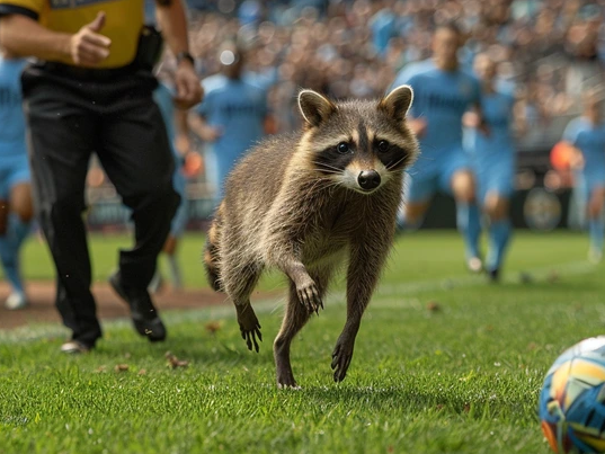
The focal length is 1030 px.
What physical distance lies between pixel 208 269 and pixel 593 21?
22.7m

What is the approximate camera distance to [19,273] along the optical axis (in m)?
10.2

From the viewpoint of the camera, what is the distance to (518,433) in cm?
348

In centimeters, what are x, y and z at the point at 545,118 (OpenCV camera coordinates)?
(597, -265, 2522)

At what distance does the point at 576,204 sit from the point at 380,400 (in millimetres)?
20922

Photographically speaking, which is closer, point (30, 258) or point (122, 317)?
point (122, 317)

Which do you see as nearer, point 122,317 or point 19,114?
point 122,317

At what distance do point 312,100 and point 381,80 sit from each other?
74.3 ft

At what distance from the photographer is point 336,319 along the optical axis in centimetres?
814

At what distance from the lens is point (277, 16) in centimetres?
4018

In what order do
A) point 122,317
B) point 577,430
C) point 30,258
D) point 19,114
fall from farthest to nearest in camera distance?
point 30,258, point 19,114, point 122,317, point 577,430

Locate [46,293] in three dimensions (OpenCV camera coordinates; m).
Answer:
(-2.89, 0.75, 11.60)

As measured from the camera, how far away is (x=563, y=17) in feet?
91.2

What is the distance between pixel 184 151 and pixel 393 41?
17.0 m

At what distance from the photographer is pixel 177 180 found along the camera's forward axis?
10428 millimetres

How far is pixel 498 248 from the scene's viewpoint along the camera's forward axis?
470 inches

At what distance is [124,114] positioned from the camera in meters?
5.94

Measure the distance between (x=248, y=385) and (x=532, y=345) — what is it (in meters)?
2.16

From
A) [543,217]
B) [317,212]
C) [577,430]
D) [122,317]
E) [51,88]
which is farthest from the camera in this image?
[543,217]

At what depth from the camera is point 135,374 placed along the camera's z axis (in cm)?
507

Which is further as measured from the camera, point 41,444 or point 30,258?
point 30,258

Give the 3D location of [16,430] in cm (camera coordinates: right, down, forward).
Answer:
(-99, 71, 356)

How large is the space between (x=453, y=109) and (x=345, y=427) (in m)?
8.71
